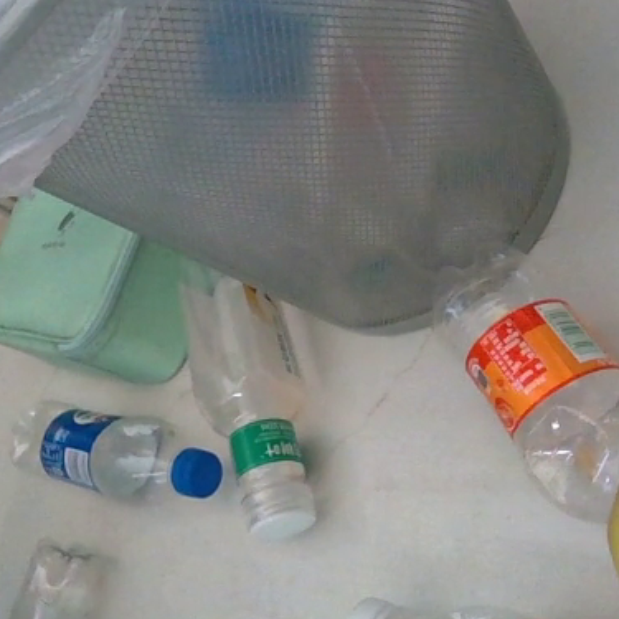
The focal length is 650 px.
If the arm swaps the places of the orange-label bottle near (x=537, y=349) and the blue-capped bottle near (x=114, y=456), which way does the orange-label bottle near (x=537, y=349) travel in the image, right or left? left
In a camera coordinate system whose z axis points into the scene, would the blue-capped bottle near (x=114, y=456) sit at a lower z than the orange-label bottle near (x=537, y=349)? no
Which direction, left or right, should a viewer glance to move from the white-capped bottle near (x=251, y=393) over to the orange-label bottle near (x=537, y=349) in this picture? right
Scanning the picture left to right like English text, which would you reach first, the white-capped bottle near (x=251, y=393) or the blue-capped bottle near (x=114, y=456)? the blue-capped bottle
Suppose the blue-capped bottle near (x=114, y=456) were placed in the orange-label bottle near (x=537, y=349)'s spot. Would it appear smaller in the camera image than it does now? no
